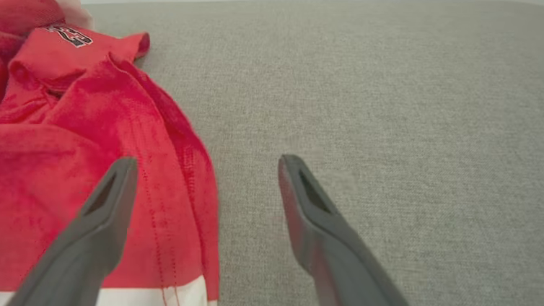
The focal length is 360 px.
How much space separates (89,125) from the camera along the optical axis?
0.613 feet

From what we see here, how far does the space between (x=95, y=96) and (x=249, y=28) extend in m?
0.195

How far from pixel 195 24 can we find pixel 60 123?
0.211 meters

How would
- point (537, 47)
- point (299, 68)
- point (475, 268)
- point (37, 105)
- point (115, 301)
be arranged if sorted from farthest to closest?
1. point (537, 47)
2. point (299, 68)
3. point (37, 105)
4. point (475, 268)
5. point (115, 301)

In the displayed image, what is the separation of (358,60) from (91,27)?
23.8 cm

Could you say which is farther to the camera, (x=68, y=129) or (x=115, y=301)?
(x=68, y=129)

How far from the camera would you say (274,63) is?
0.956 ft

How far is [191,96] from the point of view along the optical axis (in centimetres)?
25.3

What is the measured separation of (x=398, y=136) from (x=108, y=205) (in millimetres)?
191

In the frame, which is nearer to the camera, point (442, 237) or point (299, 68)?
point (442, 237)

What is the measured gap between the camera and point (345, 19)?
0.369m

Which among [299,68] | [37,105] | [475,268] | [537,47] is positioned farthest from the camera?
[537,47]

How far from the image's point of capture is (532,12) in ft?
1.382

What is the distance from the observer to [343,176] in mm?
208

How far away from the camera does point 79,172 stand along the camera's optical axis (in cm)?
16.7

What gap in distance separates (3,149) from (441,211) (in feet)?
0.754

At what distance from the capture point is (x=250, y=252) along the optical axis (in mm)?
172

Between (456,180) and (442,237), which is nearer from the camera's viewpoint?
(442,237)

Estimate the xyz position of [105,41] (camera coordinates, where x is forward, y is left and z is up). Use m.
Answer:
(0.270, 0.134, 0.091)

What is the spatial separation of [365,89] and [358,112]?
0.099 ft

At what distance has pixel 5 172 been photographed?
0.541 ft

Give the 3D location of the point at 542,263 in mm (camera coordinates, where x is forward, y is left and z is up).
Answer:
(177, -124, -51)

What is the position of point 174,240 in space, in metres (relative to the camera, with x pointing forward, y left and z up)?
(0.156, 0.044, -0.040)
